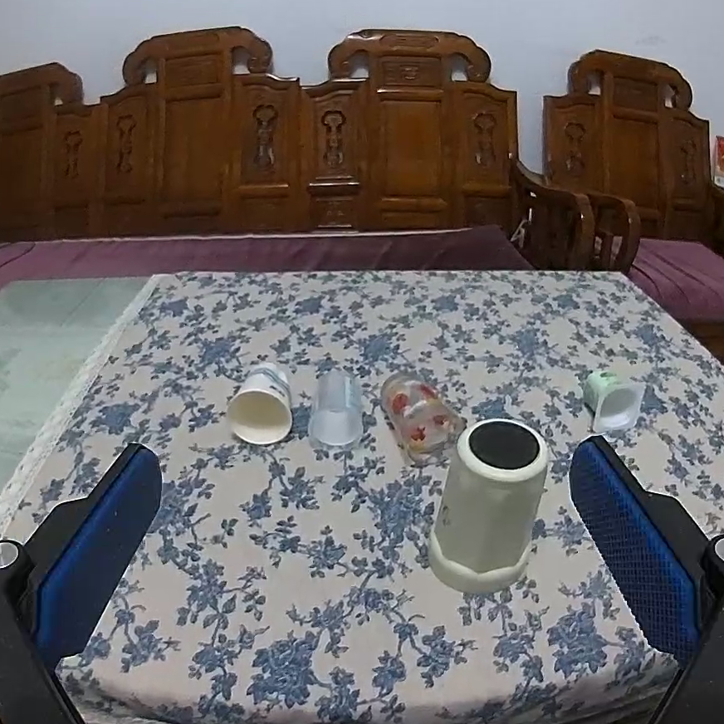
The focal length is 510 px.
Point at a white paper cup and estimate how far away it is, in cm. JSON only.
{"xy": [259, 413], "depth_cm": 53.7}
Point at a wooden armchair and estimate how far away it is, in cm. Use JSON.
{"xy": [716, 259], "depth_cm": 140.7}
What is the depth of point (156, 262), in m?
1.348
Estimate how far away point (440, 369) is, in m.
0.691
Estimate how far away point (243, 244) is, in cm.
148.0
